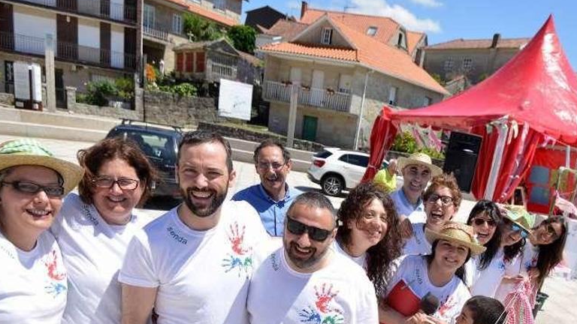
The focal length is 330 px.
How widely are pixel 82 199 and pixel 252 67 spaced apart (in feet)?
87.4

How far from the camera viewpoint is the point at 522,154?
5190 millimetres

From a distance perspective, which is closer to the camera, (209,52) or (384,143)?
(384,143)

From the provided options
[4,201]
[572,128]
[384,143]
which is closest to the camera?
[4,201]

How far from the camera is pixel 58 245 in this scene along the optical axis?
1601mm

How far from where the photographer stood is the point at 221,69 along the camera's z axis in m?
24.0

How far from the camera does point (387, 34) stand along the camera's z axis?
97.0ft

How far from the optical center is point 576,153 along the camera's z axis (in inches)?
332

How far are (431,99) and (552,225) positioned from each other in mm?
23612

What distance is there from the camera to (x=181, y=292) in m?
1.47

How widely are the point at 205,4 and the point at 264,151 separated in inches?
1415

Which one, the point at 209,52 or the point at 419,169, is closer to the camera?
the point at 419,169

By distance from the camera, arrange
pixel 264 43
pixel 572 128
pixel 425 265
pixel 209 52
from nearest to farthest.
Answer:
pixel 425 265 < pixel 572 128 < pixel 209 52 < pixel 264 43

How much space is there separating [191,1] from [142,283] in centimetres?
3634

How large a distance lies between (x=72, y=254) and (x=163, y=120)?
1908cm

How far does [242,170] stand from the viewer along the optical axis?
11674mm

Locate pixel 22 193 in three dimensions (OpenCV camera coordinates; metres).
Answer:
(-1.16, 0.13, 1.47)

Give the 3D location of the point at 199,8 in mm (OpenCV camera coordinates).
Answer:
(-8834, -15341, 32577)

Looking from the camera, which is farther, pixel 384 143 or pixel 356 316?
pixel 384 143

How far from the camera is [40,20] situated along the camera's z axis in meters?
21.3

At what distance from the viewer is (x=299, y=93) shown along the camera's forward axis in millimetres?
20601

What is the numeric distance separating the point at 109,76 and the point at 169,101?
683 cm

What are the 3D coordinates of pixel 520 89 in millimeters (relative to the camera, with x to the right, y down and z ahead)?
(4599, -1439, 6233)
